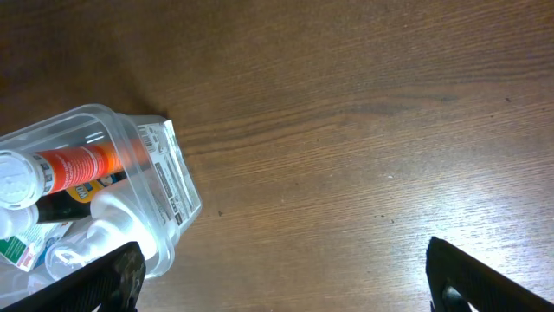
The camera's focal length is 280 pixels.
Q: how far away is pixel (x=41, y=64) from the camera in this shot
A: around 29.6 cm
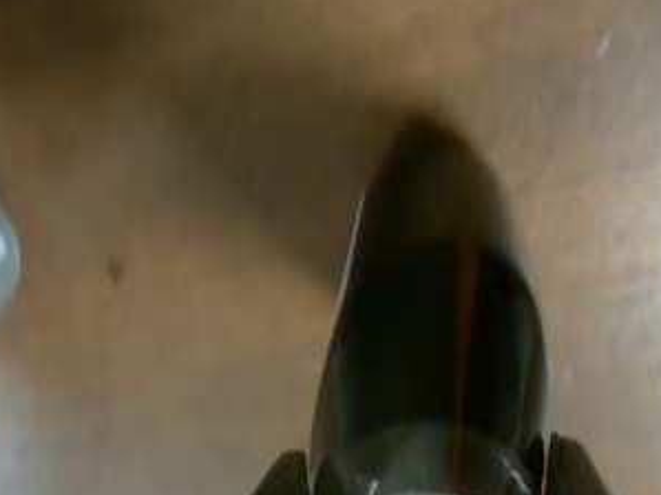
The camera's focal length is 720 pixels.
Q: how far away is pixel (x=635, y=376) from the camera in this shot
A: around 17.4 cm
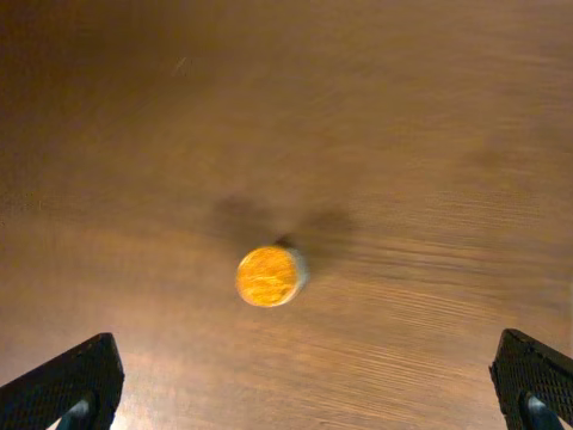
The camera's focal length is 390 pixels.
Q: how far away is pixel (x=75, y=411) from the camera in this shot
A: around 8.2 cm
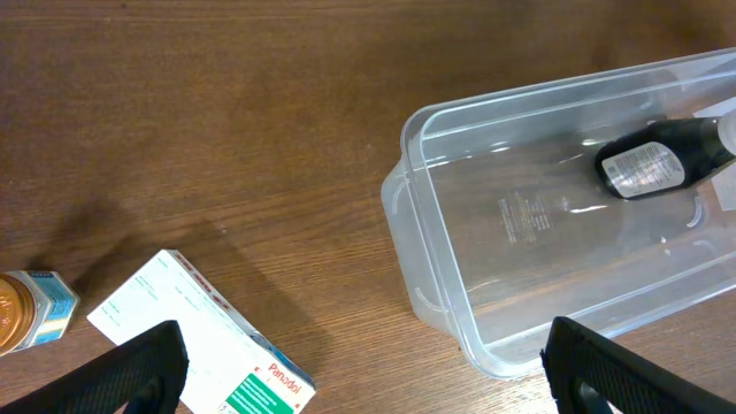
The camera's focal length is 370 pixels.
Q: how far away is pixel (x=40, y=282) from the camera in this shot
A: around 19.5 cm
